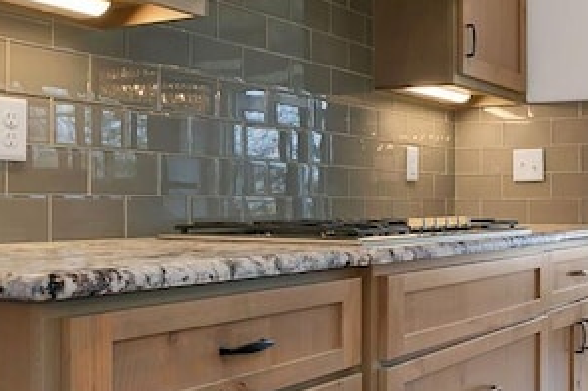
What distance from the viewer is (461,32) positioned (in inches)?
99.6

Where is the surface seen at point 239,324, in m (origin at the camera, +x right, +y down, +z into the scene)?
(-0.08, 0.19, 1.26)

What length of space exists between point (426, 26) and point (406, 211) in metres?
0.63

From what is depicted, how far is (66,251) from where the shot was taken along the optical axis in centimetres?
146

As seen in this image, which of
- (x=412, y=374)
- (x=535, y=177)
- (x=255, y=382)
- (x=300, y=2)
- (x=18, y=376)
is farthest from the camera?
(x=535, y=177)

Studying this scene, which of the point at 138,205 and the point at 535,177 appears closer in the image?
the point at 138,205

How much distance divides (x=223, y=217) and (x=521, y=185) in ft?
4.31

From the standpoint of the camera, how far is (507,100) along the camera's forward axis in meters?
2.92

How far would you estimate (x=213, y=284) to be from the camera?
1217mm

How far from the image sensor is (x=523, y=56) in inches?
114

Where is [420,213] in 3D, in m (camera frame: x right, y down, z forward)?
(0.44, 0.06, 2.87)

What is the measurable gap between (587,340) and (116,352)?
183cm

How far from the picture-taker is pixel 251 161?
7.19 feet

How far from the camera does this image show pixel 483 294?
1.89 metres

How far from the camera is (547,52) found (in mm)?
2893

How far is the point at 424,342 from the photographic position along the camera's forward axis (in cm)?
166

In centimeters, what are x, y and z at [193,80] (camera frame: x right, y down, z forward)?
(-23, -27, 203)

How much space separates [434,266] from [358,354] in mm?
283

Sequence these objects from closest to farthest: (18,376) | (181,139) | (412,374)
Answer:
1. (18,376)
2. (412,374)
3. (181,139)

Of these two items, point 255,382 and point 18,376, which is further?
point 255,382

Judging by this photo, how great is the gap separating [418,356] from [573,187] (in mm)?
1444

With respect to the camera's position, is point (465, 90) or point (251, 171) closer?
point (251, 171)

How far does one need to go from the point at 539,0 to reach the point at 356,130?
92 centimetres
